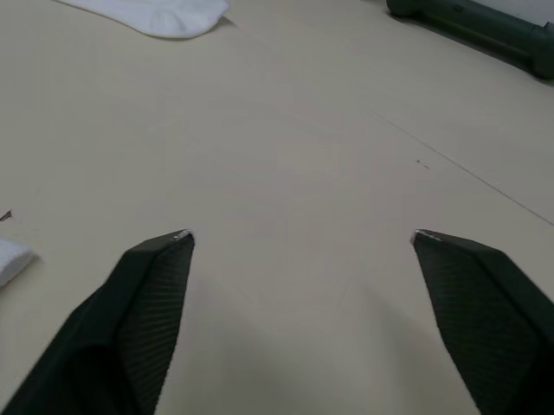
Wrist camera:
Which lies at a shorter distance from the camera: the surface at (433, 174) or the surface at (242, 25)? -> the surface at (433, 174)
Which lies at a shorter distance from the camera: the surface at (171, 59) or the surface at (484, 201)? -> the surface at (484, 201)
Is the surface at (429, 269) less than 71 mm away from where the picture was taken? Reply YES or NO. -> NO
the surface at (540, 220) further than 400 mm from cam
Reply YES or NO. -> NO
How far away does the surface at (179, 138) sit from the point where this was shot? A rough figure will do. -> 189 mm
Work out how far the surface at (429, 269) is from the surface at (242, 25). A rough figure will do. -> 284 mm
